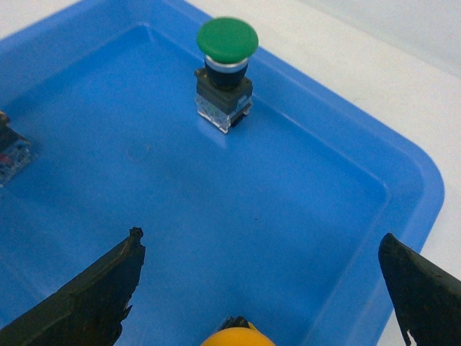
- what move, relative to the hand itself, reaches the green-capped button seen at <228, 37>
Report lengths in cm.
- 1.6 cm to the left, 5.8 cm up, 11.5 cm forward
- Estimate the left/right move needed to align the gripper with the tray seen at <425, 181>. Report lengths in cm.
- 11.6 cm to the right
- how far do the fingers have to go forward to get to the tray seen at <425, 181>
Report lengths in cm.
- around 9.3 cm
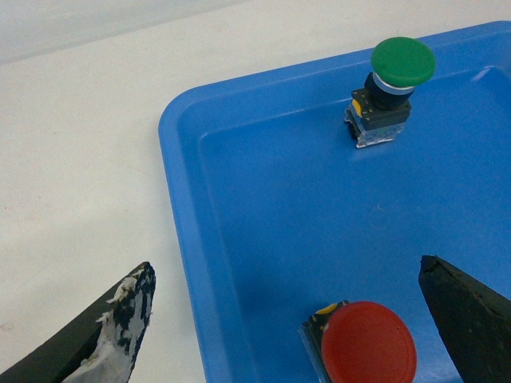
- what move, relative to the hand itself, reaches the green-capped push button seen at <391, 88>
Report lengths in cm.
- 6.9 cm to the right, 3.0 cm up, 12.7 cm forward
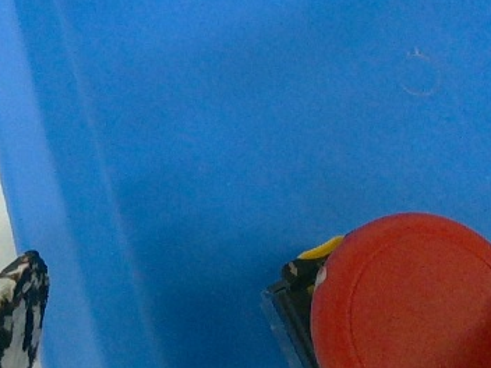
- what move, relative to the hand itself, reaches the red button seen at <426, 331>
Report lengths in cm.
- 2.1 cm to the right, 0.1 cm down, 1.2 cm back
